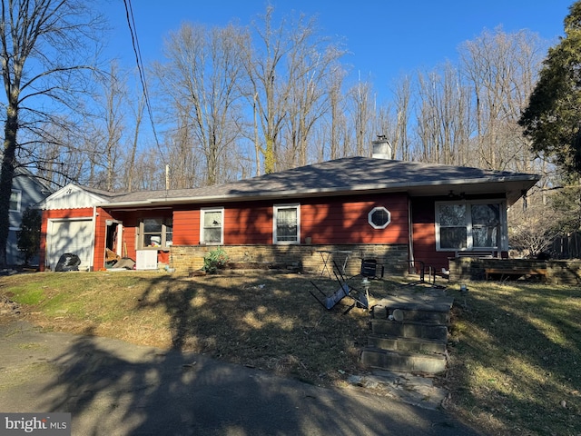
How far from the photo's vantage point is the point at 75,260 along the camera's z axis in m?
15.7

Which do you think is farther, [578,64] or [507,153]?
[507,153]

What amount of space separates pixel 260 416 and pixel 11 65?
53.3ft

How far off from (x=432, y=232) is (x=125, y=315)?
927 centimetres

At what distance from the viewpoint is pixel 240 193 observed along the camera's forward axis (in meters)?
12.9

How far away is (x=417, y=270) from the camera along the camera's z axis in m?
12.4

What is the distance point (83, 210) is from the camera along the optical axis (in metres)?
16.2

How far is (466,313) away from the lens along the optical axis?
642cm

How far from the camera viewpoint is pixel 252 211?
1318 centimetres

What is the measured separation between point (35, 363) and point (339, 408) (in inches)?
169

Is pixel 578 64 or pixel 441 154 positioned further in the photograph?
pixel 441 154

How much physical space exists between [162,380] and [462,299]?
5272 mm

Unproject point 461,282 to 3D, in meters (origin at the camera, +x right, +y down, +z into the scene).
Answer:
(4.05, 1.54, 9.31)

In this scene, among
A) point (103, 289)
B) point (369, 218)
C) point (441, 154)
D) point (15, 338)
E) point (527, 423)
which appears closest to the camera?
point (527, 423)

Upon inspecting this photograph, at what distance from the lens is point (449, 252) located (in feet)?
40.3

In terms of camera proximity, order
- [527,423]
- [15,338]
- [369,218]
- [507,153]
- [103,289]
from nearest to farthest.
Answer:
[527,423] < [15,338] < [103,289] < [369,218] < [507,153]

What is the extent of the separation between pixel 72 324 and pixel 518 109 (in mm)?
29121

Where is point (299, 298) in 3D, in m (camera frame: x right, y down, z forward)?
(0.16, 1.54, 7.52)

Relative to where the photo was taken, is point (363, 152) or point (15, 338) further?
point (363, 152)

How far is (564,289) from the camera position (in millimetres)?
8141

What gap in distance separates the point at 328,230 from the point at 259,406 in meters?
8.52

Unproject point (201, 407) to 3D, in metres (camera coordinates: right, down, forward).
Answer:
(-0.89, 1.91, 3.96)

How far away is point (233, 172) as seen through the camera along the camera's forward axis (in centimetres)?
3388
